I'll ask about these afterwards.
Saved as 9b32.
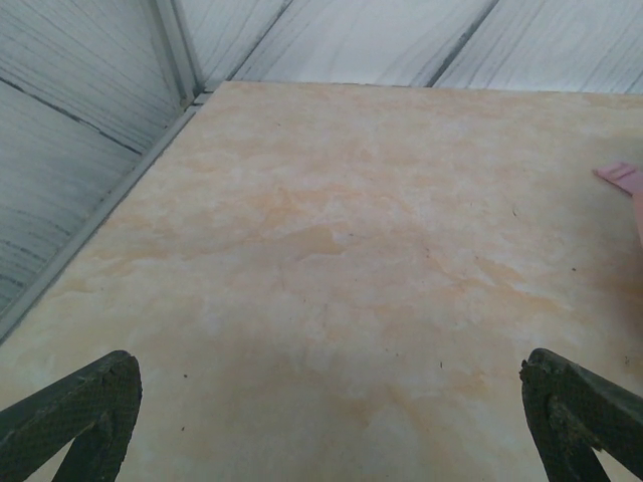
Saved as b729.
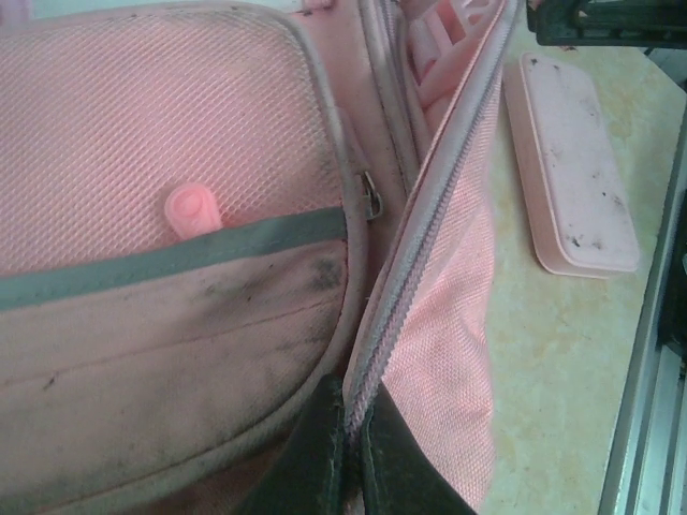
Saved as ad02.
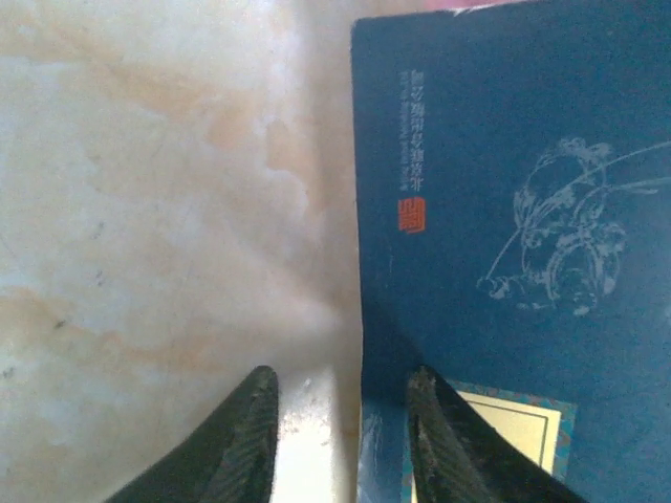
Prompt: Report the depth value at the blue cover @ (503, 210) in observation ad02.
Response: 8.6 cm.

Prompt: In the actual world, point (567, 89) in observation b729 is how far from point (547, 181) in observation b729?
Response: 11.0 cm.

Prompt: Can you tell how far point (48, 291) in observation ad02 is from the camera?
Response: 7.6 cm.

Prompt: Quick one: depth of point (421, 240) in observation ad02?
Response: 9.5 cm.

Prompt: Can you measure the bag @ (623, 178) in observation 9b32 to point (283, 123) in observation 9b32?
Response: 27.4 cm.

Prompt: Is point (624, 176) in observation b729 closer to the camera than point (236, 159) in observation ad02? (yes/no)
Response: No.

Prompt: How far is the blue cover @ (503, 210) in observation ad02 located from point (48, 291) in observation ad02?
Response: 9.1 cm.

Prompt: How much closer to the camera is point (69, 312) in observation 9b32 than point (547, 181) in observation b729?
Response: 10.3 cm.

